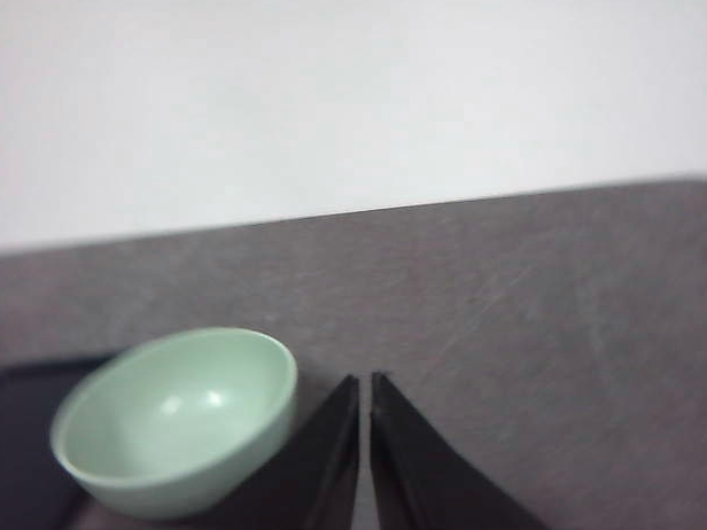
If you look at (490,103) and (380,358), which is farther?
(490,103)

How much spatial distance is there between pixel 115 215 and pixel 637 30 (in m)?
0.743

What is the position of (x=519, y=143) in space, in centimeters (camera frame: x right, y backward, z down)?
(22.6, -70.6, -16.5)

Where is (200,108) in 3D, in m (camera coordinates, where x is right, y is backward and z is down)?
(-0.204, -0.699, -0.209)

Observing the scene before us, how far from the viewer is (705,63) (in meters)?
0.657

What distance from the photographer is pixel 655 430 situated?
30.4cm

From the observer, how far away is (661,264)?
1.598 feet

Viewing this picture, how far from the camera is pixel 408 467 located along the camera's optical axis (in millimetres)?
82

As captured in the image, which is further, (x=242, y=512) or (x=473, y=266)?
(x=473, y=266)

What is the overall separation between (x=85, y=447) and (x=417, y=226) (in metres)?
0.452

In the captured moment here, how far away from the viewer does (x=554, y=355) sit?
0.381 metres

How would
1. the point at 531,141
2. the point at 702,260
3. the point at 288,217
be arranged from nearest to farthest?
1. the point at 702,260
2. the point at 531,141
3. the point at 288,217

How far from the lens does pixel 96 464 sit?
0.307 m

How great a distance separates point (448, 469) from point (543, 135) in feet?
2.285

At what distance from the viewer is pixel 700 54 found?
652 millimetres

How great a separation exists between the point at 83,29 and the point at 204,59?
0.502 feet

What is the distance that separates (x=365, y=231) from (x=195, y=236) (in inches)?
9.41

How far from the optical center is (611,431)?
0.307 meters

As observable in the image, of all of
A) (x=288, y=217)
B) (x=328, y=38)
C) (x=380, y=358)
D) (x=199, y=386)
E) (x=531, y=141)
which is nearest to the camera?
(x=199, y=386)

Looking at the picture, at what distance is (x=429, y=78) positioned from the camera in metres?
0.674

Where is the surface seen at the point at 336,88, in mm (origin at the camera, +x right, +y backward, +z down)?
(-22, -683, -231)

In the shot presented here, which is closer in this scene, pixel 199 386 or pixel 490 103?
pixel 199 386

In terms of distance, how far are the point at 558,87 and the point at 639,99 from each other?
0.110m
